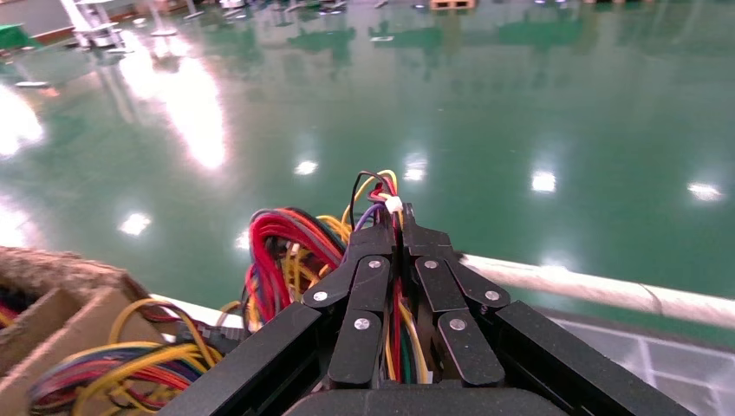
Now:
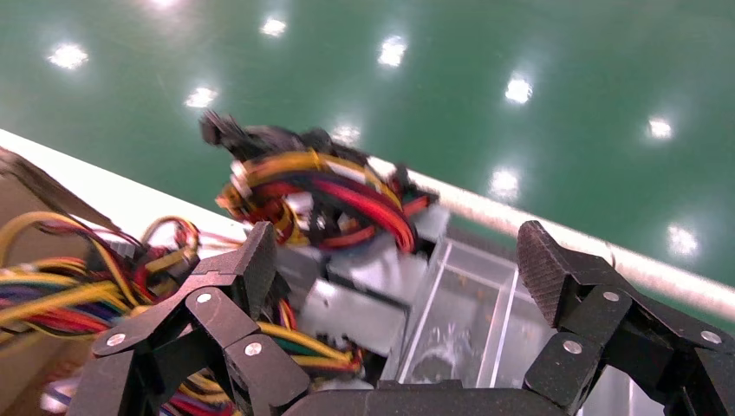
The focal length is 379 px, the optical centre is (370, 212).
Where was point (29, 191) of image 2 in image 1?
[128, 300]
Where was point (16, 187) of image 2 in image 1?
[122, 297]
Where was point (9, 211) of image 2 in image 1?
[115, 316]
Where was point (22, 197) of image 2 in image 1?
[124, 305]
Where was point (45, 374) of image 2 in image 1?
out of view
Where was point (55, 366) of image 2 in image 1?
out of view
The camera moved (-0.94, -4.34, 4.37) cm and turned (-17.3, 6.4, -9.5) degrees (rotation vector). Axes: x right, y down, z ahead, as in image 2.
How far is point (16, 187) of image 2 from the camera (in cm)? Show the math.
Match in image 1: (122, 297)
Lens distortion: small
Corrected for the turn = (122, 297) rotated by (17.3, -6.4, 9.5) degrees = (56, 135)
Shift in y = 135 - 187 = -52 px
Pixels from centre = 135 - 212 = -77 px
Depth = (focal length * move down - pixels from centre * move ahead) / shift = (379 * (-4.34) - (-77) * 4.37) / (-52) = (-1644.86 - (-336.49)) / (-52) = -1308.37 / (-52) = 25.2 cm
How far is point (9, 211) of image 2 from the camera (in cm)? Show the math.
Match in image 1: (115, 316)
Lens distortion: small
Corrected for the turn = (115, 316) rotated by (17.3, -6.4, 9.5) degrees = (49, 154)
Shift in y = 154 - 211 = -57 px
Pixels from centre = 154 - 212 = -58 px
Depth = (focal length * move down - pixels from centre * move ahead) / shift = (379 * (-4.34) - (-58) * 4.37) / (-57) = (-1644.86 - (-253.46)) / (-57) = -1391.4 / (-57) = 24.4 cm
